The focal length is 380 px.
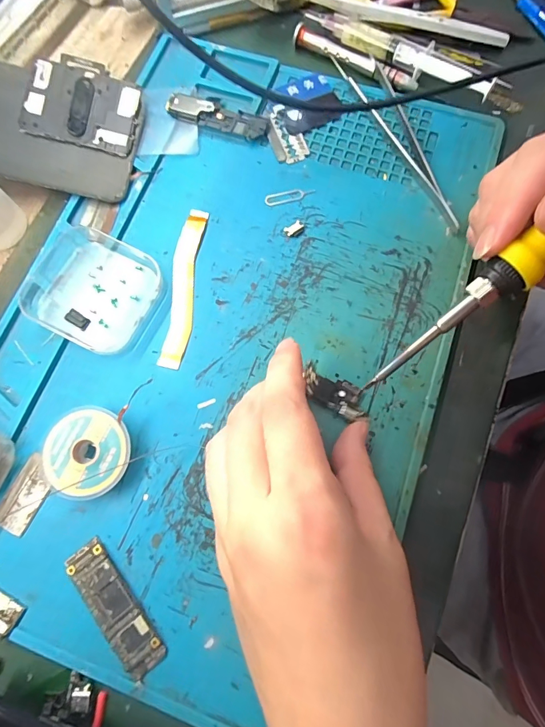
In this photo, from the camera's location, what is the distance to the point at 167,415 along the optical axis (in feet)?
0.694

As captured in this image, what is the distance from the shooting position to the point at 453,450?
0.209 meters

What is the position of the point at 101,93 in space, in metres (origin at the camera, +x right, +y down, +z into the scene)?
(-0.110, -0.173, 0.246)

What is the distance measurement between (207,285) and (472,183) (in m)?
0.179

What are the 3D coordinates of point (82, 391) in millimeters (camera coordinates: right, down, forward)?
(-106, 16, 215)

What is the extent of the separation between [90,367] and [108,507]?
7.7 cm

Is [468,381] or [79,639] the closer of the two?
[79,639]

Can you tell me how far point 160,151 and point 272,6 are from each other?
0.127 m

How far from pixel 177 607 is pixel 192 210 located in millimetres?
222

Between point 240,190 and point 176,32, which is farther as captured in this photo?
point 240,190

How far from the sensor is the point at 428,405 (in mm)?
210

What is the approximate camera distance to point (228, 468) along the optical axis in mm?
154

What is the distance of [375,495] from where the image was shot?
0.558 ft

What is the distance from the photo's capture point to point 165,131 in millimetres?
257

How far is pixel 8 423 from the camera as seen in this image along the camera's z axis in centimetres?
20.7

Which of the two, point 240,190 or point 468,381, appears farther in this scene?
point 240,190

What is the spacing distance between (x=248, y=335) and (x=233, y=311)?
1.8 centimetres

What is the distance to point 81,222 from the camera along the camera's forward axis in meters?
0.240

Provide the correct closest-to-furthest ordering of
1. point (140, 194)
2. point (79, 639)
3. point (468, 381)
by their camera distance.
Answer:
point (79, 639), point (468, 381), point (140, 194)

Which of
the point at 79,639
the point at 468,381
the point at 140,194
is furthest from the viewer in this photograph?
the point at 140,194

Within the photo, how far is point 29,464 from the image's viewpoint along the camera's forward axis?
20.3 cm

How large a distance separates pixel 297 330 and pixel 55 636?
19.4 cm

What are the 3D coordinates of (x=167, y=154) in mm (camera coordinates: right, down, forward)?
(-69, -137, 251)
